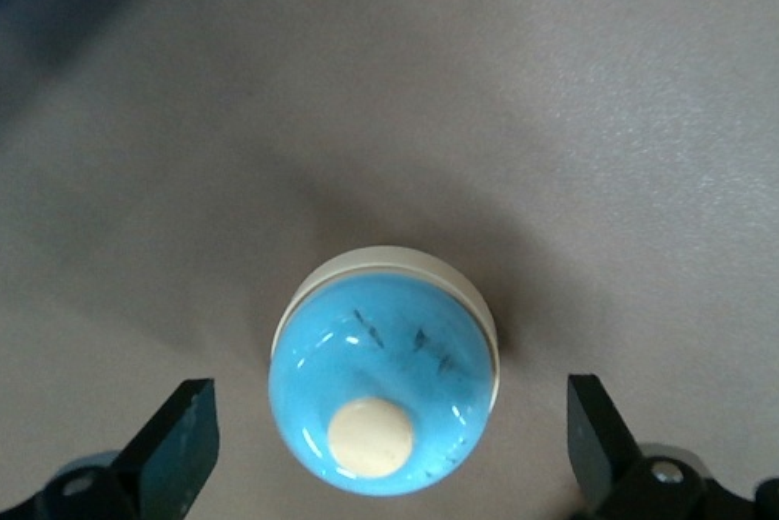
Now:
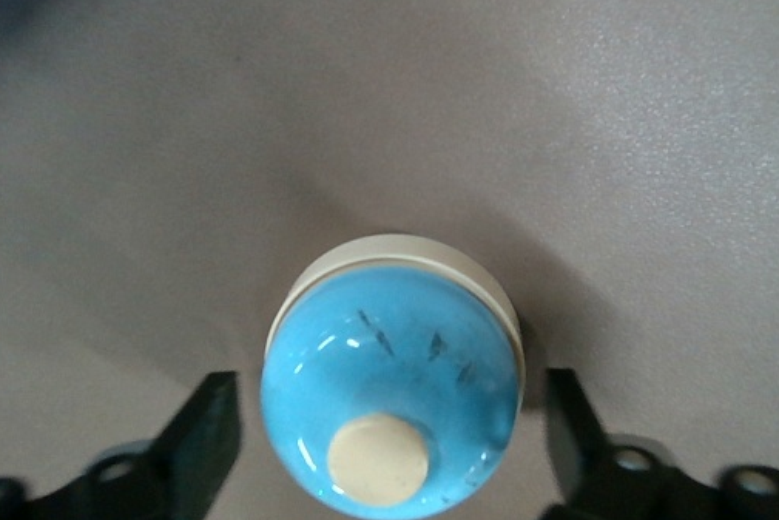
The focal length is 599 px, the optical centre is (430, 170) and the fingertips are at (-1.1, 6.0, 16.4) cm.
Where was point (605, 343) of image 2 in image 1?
[569, 338]
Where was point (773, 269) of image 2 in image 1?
[714, 275]
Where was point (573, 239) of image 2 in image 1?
[540, 249]
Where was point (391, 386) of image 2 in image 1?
[381, 374]
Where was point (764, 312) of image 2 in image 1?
[708, 313]
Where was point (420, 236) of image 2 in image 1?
[407, 247]
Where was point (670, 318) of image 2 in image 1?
[625, 318]
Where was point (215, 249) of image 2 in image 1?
[228, 256]
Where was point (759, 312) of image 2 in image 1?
[704, 313]
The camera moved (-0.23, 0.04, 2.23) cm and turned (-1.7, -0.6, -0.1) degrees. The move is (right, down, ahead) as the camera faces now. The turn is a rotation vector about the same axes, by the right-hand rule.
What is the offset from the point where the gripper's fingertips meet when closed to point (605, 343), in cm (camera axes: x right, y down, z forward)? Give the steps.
In image 1: (569, 338)
Lens distortion: small
With the camera's turn undone = (569, 338) rotated by (1.7, 0.6, 0.1) degrees = (574, 320)
Shift in x = 574 - 605 = -31 px
Pixels from centre = 574 - 430 = 144 px
Depth = (focal length * move right - pixels from centre * move ahead) / shift = (599 * (-0.23) - 144 * 2.23) / (-31) = (-137.77 - 321.12) / (-31) = -458.89 / (-31) = 14.8 cm
Right of the camera = (x - centre x) * depth / focal length = (605 - 430) * 14.8 / 599 = 4.3 cm
Down from the camera = (y - centre y) * depth / focal length = (343 - 170) * 14.8 / 599 = 4.3 cm
From the fingertips = (right, down, depth) - fingertips = (4.3, 4.3, 14.8) - (-1.1, 6.0, 16.4) = (5.4, -1.7, -1.6) cm
Between the fingers? no
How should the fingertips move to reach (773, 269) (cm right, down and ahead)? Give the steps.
In image 1: (714, 275)
Lens distortion: small
With the camera's turn undone = (714, 275) rotated by (1.7, 0.6, 0.1) degrees = (720, 258)
Shift in x = 720 - 773 = -53 px
Pixels from centre = 720 - 430 = 290 px
Depth = (focal length * move right - pixels from centre * move ahead) / shift = (599 * (-0.23) - 290 * 2.23) / (-53) = (-137.77 - 646.7) / (-53) = -784.47 / (-53) = 14.8 cm
Right of the camera = (x - centre x) * depth / focal length = (773 - 430) * 14.8 / 599 = 8.5 cm
Down from the camera = (y - centre y) * depth / focal length = (269 - 170) * 14.8 / 599 = 2.4 cm
From the fingertips = (right, down, depth) - fingertips = (8.5, 2.4, 14.8) - (-1.1, 6.0, 16.4) = (9.6, -3.6, -1.6) cm
Between the fingers? no
